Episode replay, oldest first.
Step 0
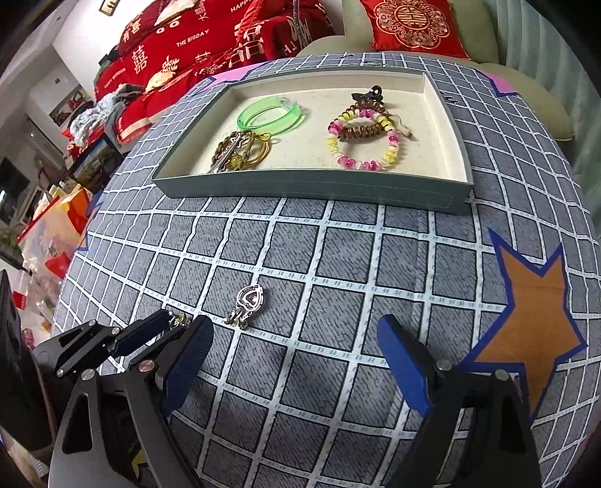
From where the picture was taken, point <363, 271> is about 5.6in away.
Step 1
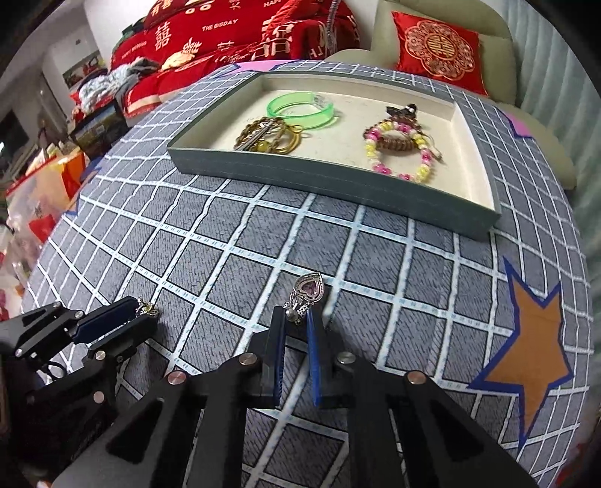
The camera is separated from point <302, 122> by 8.1in.
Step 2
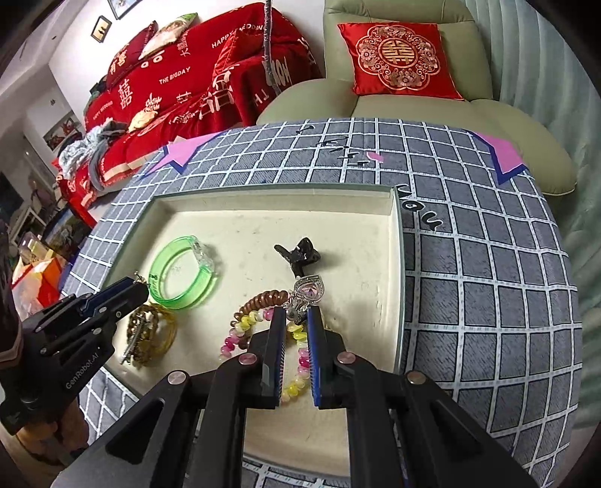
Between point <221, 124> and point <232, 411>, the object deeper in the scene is point <221, 124>.
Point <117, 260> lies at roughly 8.5in from the camera.
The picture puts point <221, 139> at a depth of 14.9in.
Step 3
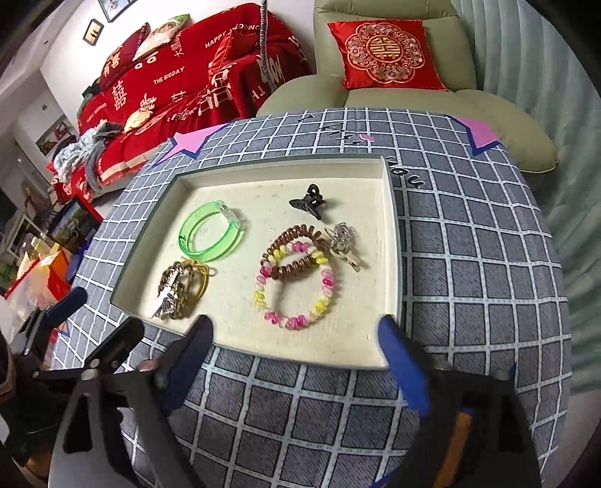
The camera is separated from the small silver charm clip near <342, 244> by 7.7in.
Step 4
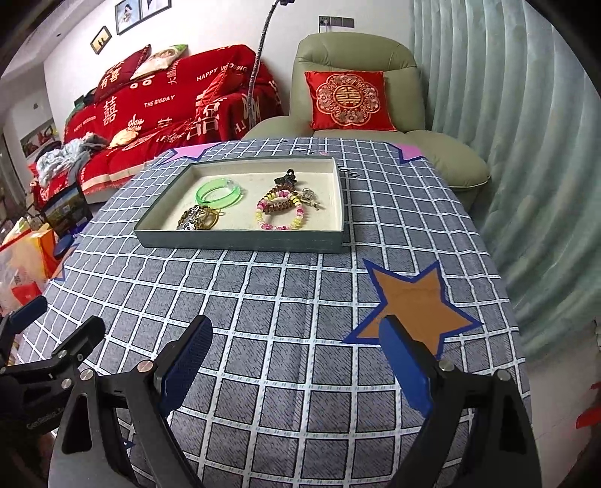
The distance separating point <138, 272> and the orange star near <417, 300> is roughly 13.7in.
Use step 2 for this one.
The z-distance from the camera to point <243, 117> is 27.6in.
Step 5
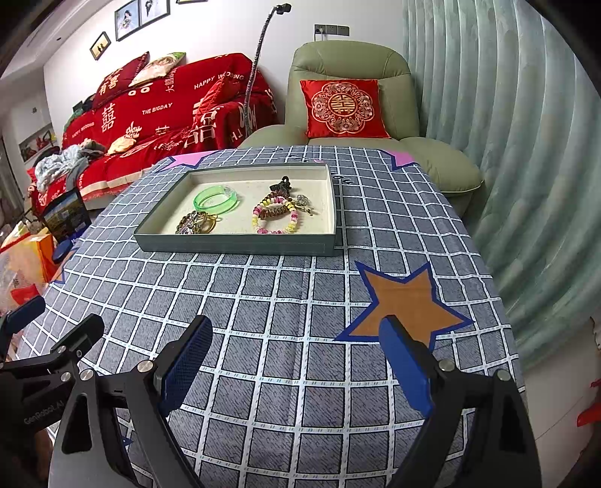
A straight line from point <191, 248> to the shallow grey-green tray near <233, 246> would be 2.5in long.
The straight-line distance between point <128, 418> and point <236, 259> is 9.1in.
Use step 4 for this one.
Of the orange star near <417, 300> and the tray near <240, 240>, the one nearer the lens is the orange star.
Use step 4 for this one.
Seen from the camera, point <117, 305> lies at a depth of 9.0in.
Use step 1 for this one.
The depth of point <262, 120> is 7.8in.
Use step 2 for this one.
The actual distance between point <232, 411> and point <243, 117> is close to 33.8in.
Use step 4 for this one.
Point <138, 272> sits 10.4in from the camera.
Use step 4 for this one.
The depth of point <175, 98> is 48.6in.
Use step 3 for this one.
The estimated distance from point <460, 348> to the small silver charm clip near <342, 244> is 5.4in.
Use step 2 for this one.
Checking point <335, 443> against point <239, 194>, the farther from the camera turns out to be point <239, 194>.
